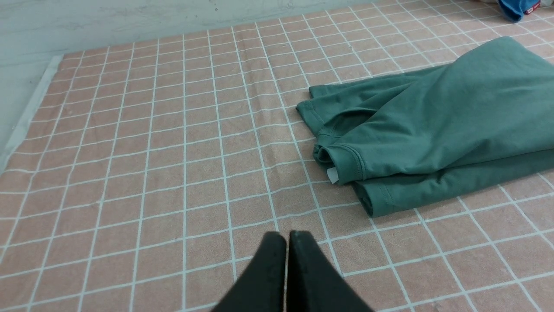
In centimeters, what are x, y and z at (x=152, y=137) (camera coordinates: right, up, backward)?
(-17.4, 3.2, -53.6)

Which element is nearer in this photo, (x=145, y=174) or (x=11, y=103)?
(x=145, y=174)

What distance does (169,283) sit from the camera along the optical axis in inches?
14.40

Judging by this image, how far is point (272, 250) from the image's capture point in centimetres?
10.0

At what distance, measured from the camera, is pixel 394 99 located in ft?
1.582

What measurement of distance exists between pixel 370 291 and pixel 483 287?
0.309 ft

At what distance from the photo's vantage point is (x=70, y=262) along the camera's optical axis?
39.4 centimetres

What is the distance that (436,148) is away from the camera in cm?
41.3

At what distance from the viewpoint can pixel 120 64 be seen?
708mm

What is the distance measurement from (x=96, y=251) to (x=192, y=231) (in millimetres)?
98

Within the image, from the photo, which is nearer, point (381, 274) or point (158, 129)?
point (381, 274)

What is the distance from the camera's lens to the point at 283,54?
0.676 meters

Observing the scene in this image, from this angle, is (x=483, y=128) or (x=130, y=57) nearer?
(x=483, y=128)

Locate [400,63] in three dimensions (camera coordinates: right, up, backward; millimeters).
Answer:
(190, 152, -614)

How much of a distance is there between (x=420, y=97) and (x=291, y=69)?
0.748ft

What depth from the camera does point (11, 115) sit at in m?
0.635

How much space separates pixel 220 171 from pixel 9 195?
0.254 m

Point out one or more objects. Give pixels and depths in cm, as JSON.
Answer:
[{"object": "small white label", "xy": [332, 176], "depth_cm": 41.9}]
